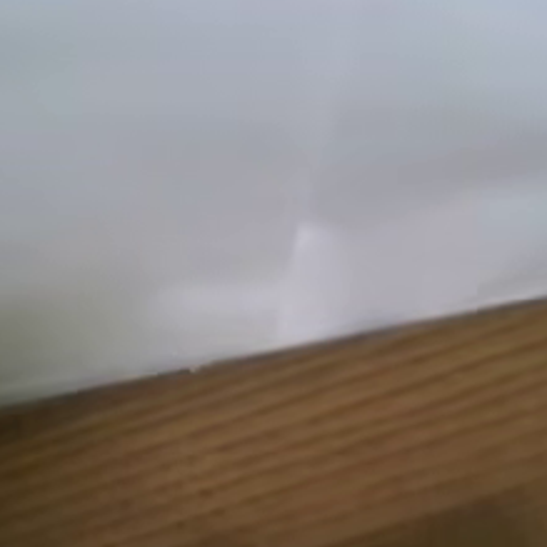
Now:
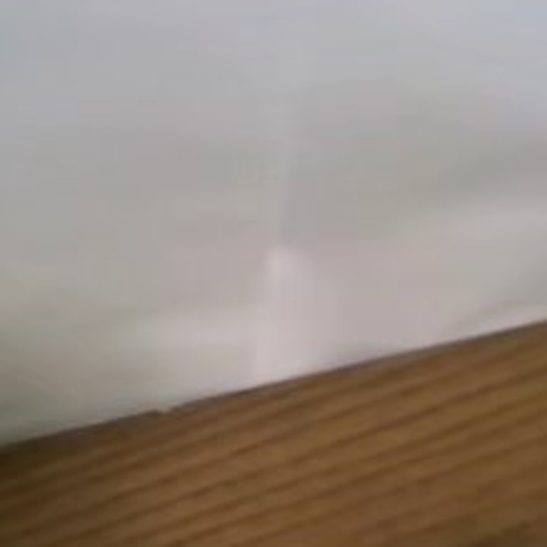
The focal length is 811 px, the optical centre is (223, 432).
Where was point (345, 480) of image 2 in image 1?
[360, 440]
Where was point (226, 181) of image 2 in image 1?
[262, 161]
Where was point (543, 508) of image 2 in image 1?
[540, 471]
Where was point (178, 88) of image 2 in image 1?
[224, 77]
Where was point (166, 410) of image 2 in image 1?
[195, 370]
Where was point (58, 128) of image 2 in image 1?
[113, 112]
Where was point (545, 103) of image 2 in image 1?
out of view
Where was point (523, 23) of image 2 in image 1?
[546, 21]
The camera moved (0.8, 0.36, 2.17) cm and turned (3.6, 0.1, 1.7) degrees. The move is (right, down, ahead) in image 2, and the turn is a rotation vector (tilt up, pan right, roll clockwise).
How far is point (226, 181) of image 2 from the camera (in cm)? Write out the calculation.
Match in image 1: (262, 161)
Lens distortion: small
With the camera's turn undone = (262, 161) rotated by (-3.6, -0.1, -1.7) degrees = (253, 216)
Disparity in y = 216 - 181 = 35 px
Pixels from centre = 216 - 432 = -216 px
Depth = (focal length × move down - pixels from centre × move ahead) / disparity = (811 × 0.36 - (-216) × 2.17) / 35 = (291.96 - (-468.72)) / 35 = 760.68 / 35 = 21.7 cm
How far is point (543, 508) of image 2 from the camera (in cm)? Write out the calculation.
Match in image 1: (540, 471)
Lens distortion: small
With the camera's turn undone = (540, 471) rotated by (-3.6, -0.1, -1.7) degrees = (542, 513)
Disparity in y = 513 - 508 = 5 px, too small to triangulate
Depth by eye ≈ 26.2 cm
